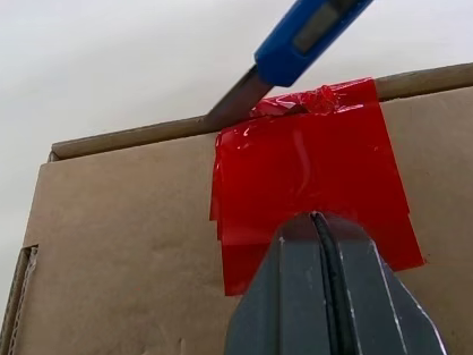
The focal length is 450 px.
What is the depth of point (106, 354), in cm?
9.5
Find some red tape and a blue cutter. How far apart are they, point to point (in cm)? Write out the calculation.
Red tape: at (324, 159), depth ≈ 11.5 cm
Blue cutter: at (293, 40), depth ≈ 11.5 cm
Offset in the image plane ≈ 3.2 cm
Depth offset = 11.5 - 11.5 = 0.0 cm
Straight-line distance = √(offset in the image plane² + depth offset²) = √(3.2² + 0.0²) = 3.2 cm
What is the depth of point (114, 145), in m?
0.14
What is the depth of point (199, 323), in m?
0.10
